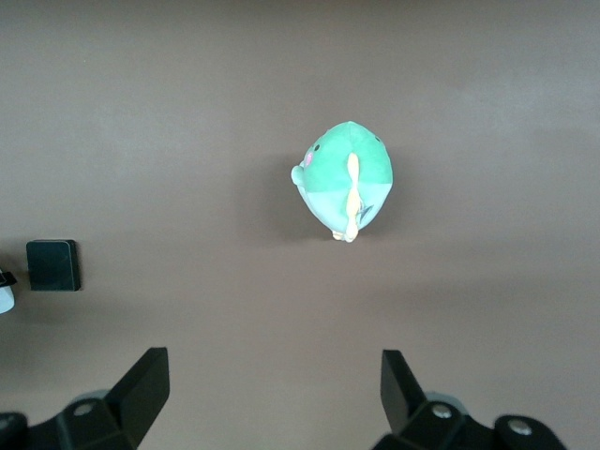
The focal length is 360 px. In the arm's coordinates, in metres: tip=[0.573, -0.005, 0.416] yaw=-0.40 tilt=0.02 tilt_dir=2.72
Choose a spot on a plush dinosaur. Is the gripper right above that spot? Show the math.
Plush dinosaur: at (342, 177)
Going straight down, the gripper lands at: (299, 233)
Error right in the image ≈ 0.051 m
Error up in the image ≈ 0.085 m
Image right, in the arm's axes = (cos(yaw), sin(yaw)) = (cos(-0.40), sin(-0.40)) = (0.921, -0.389)
Image up, in the arm's axes = (-sin(yaw), cos(yaw)) = (0.389, 0.921)
Move = error right × image right + error up × image up = 0.051 × (0.921, -0.389) + 0.085 × (0.389, 0.921) = (0.080, 0.058) m
New position = tip + move = (0.573, -0.005) + (0.080, 0.058) = (0.653, 0.053) m
Length of the move = √(0.080² + 0.058²) = 0.099 m
Lined up (within 0.02 m)? 0.099 ≥ 0.02, so no
